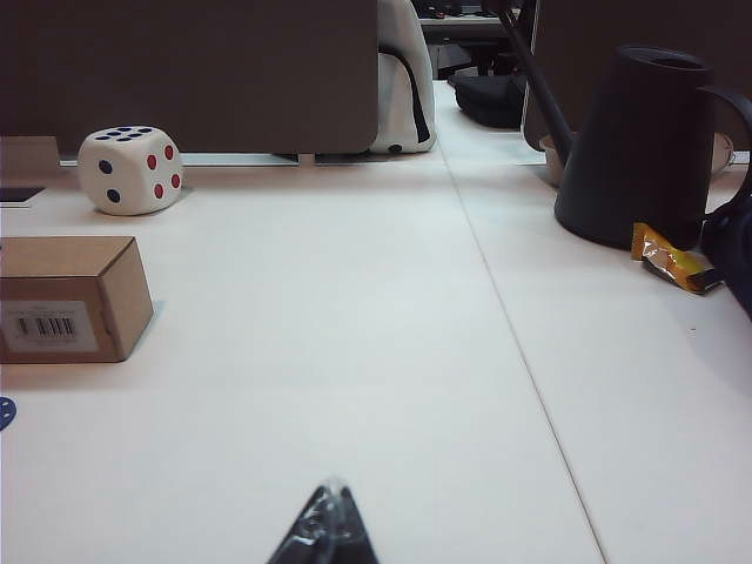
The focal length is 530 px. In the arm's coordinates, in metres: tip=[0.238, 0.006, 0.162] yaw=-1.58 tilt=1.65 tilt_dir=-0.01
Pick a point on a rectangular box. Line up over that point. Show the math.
Rectangular box: at (71, 301)
Spot straight below the gripper: below the image
Gap right in the image ~ -0.197 m
Gap up in the image ~ 0.230 m
Image right, in the arm's axes = (cos(yaw), sin(yaw)) = (cos(-1.58), sin(-1.58)) = (-0.009, -1.000)
Image up, in the arm's axes = (-sin(yaw), cos(yaw)) = (1.000, -0.009)
Move = gap right * image right + gap up * image up = -0.197 * (-0.009, -1.000) + 0.230 * (1.000, -0.009) = (0.232, 0.195) m
Goal = tip + move = (0.238, 0.006) + (0.232, 0.195) = (0.470, 0.201) m
Length of the move = sqrt(0.232**2 + 0.195**2) = 0.303 m
Lined up before moving (within 0.02 m)? 0.303 >= 0.02, so no
